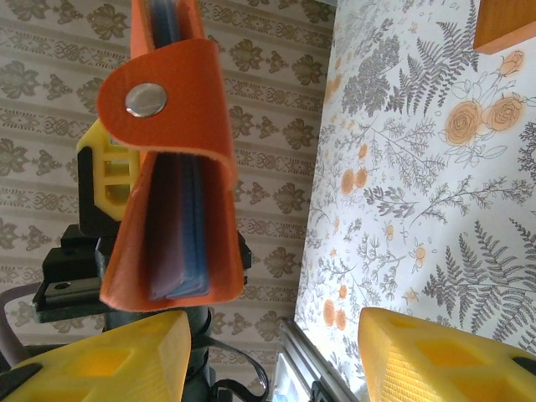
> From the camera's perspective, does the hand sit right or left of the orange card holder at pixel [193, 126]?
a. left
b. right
b
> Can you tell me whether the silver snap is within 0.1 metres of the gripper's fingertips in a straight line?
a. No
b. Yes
b
